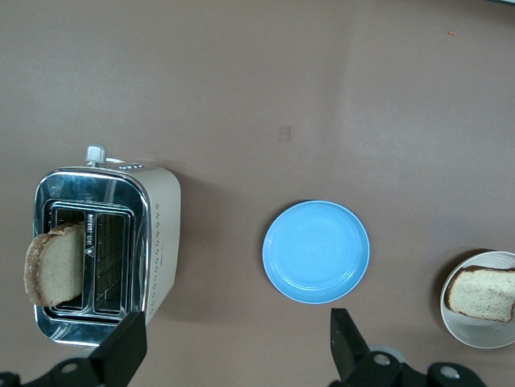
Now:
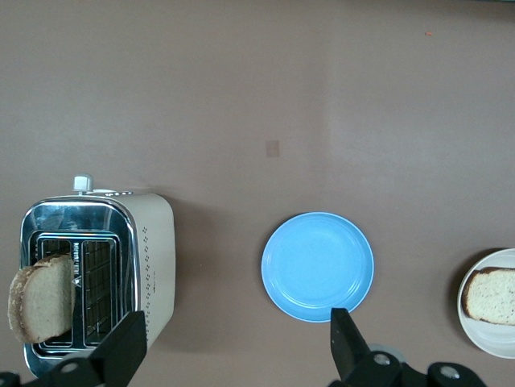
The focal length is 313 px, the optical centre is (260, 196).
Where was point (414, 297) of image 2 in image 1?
[401, 288]
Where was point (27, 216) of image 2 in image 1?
[42, 183]
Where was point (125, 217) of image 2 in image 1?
[141, 193]
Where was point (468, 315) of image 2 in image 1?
[449, 308]
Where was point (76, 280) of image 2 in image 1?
[89, 250]
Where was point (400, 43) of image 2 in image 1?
[422, 40]
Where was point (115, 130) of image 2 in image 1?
[127, 99]
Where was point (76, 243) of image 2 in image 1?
[91, 215]
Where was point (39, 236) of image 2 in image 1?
[54, 204]
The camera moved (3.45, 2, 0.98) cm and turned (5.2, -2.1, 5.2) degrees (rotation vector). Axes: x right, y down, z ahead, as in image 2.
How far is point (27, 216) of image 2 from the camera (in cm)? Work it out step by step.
Match in image 1: (42, 183)
Lens distortion: small
Without the rotation = (42, 183) rotated by (-5.2, 2.1, -5.2) degrees = (59, 230)
Shift in x = 59 - 27 = 32 px
Pixels from centre = 59 - 260 = -201 px
Depth = (focal length × move right - pixels from centre × move ahead) / shift = (313 × 3.45 - (-201) × 0.98) / 32 = (1079.85 - (-196.98)) / 32 = 1276.83 / 32 = 39.9 cm
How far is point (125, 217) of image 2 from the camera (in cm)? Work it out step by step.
Match in image 1: (141, 193)
Lens distortion: small
Without the rotation = (141, 193) rotated by (-5.2, 2.1, -5.2) degrees = (155, 231)
Shift in x = 155 - 125 = 30 px
Pixels from centre = 155 - 260 = -105 px
Depth = (focal length × move right - pixels from centre × move ahead) / shift = (313 × 3.45 - (-105) × 0.98) / 30 = (1079.85 - (-102.9)) / 30 = 1182.75 / 30 = 39.4 cm
